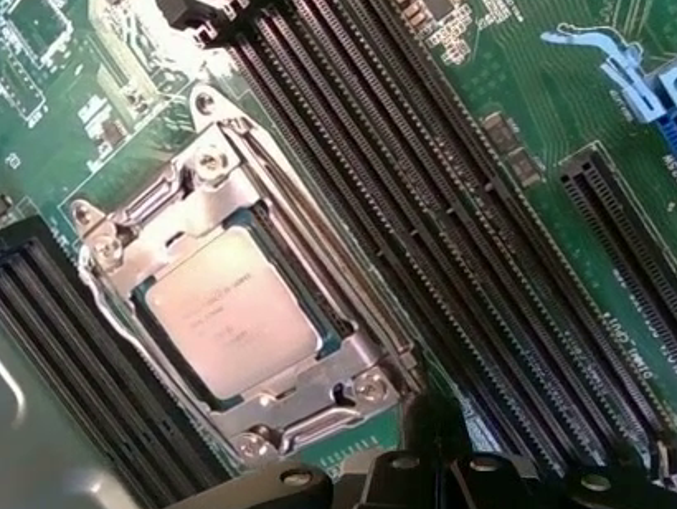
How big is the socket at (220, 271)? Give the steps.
True size ≈ 8.4 cm
Endpoints: (155, 173), (330, 436)
Size in pixels = sqrt((330 - 155)^2 + (436 - 173)^2) = 316 px
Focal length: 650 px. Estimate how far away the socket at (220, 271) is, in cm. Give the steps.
Depth = focal length * true size / size in pixels = 650 * 8.4 / 316 = 17.3 cm
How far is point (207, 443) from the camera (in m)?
0.203
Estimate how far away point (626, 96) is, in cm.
11.6
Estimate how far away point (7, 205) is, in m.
0.196
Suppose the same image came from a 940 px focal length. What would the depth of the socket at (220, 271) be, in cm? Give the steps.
Depth = focal length * true size / size in pixels = 940 * 8.4 / 316 = 25.0 cm
